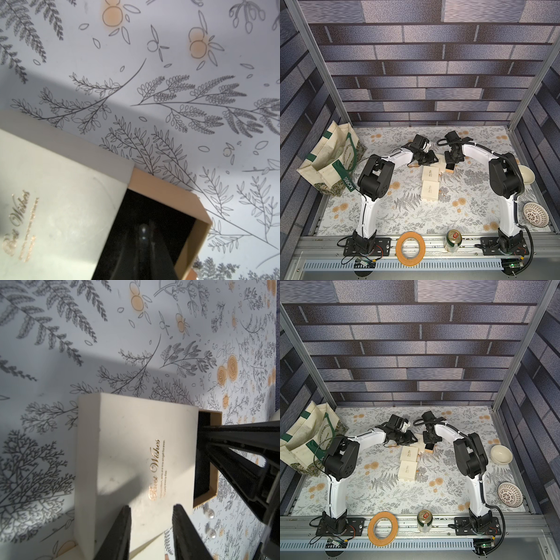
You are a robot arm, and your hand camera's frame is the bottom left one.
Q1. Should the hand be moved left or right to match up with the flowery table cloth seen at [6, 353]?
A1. Left, judging by the image.

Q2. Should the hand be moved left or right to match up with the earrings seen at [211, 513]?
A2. Right, judging by the image.

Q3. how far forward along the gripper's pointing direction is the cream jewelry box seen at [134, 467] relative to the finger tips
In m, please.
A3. 0.013 m forward.

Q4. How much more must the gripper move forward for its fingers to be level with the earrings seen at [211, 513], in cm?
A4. 8.4 cm or so.

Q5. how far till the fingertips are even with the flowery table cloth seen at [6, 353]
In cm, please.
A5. Roughly 2.7 cm ahead of the tips.

